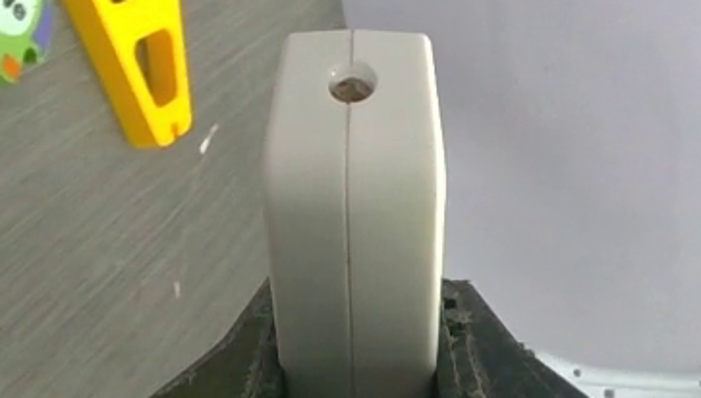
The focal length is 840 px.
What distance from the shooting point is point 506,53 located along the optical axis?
29.18 inches

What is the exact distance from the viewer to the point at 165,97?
411 millimetres

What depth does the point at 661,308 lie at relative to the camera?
0.812m

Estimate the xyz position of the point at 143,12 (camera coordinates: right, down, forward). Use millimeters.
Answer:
(-95, -86, 388)

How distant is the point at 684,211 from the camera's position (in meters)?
0.764

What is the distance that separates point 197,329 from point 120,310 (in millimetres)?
72

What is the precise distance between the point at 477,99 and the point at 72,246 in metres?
0.486

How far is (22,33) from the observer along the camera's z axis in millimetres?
305

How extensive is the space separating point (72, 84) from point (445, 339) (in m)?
0.291

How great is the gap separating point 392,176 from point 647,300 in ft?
2.587

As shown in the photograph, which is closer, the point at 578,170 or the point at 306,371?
the point at 306,371

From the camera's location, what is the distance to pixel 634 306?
32.30 inches

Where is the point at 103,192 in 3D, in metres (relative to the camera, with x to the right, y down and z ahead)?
(-0.110, -0.003, 0.378)

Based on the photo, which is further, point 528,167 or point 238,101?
point 528,167

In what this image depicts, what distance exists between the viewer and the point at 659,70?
0.713 meters

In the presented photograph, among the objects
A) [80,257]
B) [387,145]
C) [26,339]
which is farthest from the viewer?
[80,257]

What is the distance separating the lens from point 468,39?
0.744 metres

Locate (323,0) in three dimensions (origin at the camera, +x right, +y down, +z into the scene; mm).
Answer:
(-21, -159, 672)

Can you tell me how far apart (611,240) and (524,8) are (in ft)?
0.791

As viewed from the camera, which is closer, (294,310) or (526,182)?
(294,310)

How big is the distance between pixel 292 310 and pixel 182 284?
0.355 m

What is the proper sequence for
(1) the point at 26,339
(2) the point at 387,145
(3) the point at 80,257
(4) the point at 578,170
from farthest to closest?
(4) the point at 578,170 → (3) the point at 80,257 → (1) the point at 26,339 → (2) the point at 387,145

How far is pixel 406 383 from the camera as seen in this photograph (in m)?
0.103
